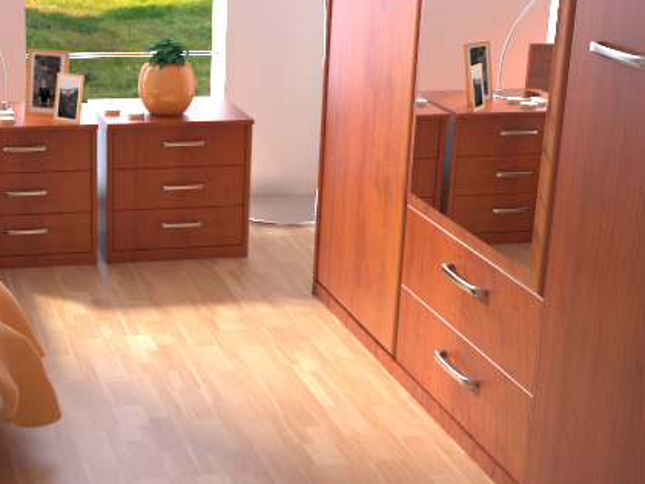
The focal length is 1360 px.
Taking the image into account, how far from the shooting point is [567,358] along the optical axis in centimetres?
248

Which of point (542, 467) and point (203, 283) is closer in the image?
point (542, 467)

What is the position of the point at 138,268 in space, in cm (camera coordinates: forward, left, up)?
(401, 54, -8)

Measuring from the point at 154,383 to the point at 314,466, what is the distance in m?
0.54

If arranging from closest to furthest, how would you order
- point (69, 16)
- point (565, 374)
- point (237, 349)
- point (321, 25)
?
point (565, 374), point (237, 349), point (321, 25), point (69, 16)

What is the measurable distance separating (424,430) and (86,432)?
738mm

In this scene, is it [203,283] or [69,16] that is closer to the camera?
[203,283]

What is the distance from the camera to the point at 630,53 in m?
2.25

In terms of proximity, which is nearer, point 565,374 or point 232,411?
point 565,374

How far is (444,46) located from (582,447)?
933 mm

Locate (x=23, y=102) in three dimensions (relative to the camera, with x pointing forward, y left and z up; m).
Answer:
(4.16, 0.92, 0.43)

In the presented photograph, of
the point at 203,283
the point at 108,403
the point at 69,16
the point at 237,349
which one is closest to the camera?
the point at 108,403

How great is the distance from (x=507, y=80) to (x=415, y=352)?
0.78m

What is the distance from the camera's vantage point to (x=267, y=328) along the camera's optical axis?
11.7ft

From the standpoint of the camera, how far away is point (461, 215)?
288 centimetres

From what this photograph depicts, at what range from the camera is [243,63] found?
472 cm

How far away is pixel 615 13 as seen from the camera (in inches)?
90.2

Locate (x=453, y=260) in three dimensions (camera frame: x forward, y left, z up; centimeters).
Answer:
(295, -28, -4)

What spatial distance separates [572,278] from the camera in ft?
8.06

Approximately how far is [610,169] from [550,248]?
25 cm

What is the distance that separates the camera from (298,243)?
4.34 m

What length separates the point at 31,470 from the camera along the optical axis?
8.86 ft

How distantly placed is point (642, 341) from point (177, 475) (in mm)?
982
